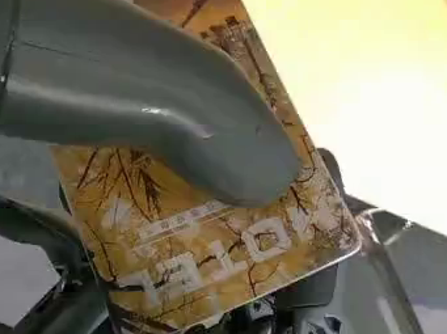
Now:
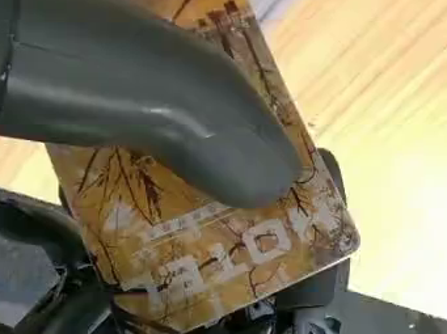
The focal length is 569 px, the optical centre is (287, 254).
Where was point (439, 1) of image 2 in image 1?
out of view
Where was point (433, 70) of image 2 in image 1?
out of view
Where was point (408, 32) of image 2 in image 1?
out of view
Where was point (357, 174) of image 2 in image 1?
[295, 44]
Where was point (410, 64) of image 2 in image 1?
out of view
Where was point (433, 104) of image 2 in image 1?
out of view
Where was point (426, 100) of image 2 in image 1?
out of view
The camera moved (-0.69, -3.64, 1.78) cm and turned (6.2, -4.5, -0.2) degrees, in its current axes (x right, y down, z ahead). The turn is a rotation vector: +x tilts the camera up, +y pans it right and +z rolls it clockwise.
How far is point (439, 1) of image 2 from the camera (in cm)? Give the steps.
Same point in image 1: out of view, so can't triangulate
Estimated depth: about 21.2 cm
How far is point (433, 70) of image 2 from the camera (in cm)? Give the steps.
Same point in image 1: out of view, so can't triangulate
Estimated depth: about 23.8 cm
